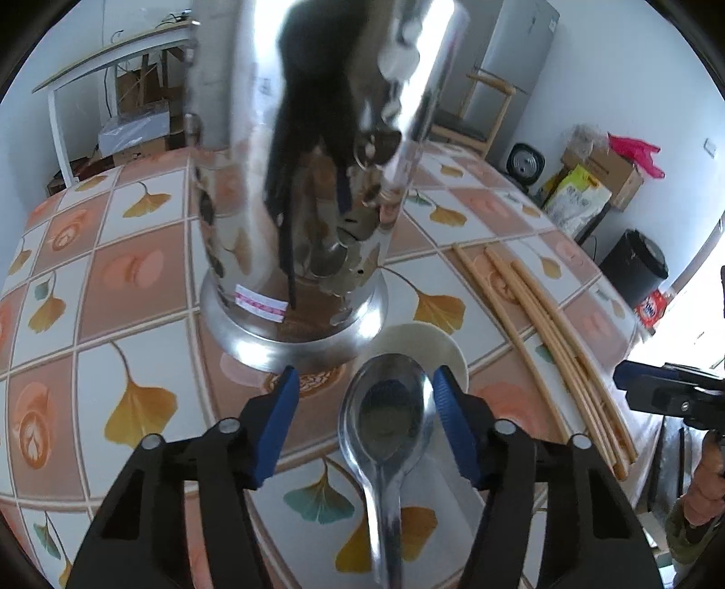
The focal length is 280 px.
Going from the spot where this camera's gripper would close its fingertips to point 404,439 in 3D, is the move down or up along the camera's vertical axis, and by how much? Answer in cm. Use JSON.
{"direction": "down", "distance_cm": 2.2}

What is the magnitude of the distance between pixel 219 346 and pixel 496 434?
0.138 metres

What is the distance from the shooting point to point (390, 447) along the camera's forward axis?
0.106m

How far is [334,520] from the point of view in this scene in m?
0.097

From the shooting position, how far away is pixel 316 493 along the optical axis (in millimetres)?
104

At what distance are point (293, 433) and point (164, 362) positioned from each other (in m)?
0.082

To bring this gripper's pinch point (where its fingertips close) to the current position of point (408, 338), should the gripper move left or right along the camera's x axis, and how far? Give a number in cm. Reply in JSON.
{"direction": "right", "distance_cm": 2.1}

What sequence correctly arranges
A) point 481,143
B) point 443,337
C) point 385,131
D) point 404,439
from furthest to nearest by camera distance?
point 481,143 > point 443,337 > point 404,439 > point 385,131

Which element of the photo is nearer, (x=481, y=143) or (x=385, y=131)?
(x=385, y=131)

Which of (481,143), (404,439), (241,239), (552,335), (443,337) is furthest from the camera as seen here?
(481,143)

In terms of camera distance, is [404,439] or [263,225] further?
[404,439]

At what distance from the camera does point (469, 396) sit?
92 mm

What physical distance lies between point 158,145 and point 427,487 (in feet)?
3.886

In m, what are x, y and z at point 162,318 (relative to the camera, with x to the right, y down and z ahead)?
(-0.122, 0.008, 0.137)

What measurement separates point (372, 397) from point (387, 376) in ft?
0.037

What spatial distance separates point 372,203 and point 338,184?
1.5 cm

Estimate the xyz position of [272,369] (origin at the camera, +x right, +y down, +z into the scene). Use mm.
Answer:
(-47, 33, 135)

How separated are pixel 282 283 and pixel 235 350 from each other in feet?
0.193

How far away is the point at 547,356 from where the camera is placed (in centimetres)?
18.3

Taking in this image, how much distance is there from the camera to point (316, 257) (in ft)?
0.311

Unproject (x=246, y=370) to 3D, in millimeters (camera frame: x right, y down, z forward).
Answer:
(-61, 34, 134)

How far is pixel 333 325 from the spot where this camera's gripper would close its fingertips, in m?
0.029

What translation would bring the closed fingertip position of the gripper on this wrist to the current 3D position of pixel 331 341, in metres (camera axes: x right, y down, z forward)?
(-0.016, -0.016, 0.013)

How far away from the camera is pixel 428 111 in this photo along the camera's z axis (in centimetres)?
6.9

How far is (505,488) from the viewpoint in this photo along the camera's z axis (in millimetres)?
50

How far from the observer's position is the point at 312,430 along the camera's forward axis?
12.3 centimetres

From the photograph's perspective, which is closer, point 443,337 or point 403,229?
point 443,337
